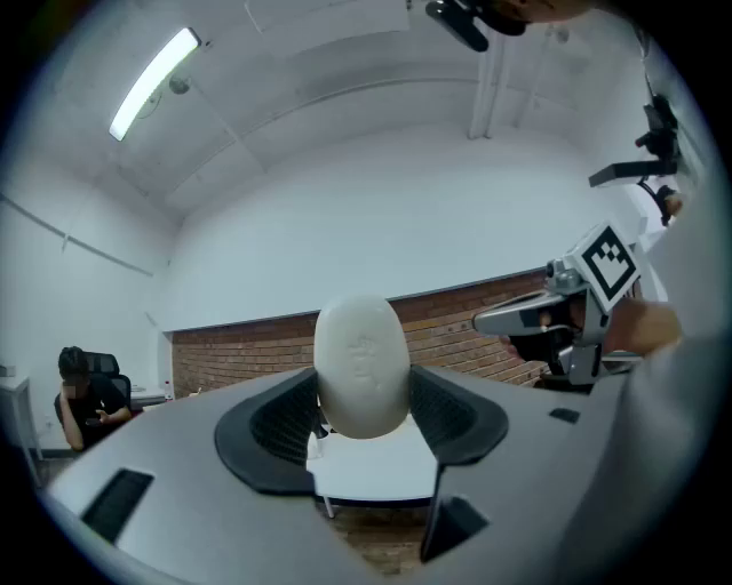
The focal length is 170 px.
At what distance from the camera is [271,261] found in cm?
111.8

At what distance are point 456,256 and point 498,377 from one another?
75.6 cm

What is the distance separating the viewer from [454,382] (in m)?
0.066

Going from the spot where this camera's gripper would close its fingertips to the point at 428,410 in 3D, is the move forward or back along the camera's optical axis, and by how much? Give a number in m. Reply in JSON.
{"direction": "back", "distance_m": 0.038}

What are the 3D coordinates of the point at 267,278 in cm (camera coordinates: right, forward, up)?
(-67.9, 108.7, 7.6)

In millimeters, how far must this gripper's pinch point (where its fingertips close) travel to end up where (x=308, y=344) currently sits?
1069

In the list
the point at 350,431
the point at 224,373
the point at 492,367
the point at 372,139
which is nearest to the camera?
the point at 350,431

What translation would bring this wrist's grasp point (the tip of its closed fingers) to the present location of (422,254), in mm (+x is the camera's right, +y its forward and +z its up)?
(314, 832, 253)

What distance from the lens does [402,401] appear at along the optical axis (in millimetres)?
86

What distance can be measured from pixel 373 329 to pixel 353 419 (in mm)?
53

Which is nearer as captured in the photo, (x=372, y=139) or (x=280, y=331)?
(x=280, y=331)

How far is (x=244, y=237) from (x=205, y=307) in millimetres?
695

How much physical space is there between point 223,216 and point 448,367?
235.4 centimetres

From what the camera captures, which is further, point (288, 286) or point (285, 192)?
point (285, 192)

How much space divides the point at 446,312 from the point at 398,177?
99.6cm

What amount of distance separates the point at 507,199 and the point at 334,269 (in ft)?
4.226

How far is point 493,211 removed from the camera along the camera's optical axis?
0.925 m

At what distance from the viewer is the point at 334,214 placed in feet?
3.689

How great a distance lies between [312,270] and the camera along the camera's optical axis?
3.400ft

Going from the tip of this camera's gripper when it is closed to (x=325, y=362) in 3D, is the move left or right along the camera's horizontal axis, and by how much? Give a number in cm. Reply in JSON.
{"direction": "left", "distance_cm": 3.1}

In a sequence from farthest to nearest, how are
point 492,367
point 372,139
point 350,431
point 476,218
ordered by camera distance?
1. point 372,139
2. point 476,218
3. point 492,367
4. point 350,431

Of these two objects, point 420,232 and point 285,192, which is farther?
point 285,192

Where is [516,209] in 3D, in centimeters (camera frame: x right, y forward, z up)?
(103.5, 89.8, 54.9)

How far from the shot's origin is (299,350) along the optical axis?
1058 mm

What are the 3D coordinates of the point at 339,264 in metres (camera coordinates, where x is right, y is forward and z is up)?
(-0.161, 1.016, 0.149)

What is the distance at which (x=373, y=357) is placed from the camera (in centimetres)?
9.4

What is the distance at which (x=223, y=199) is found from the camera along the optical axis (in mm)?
1513
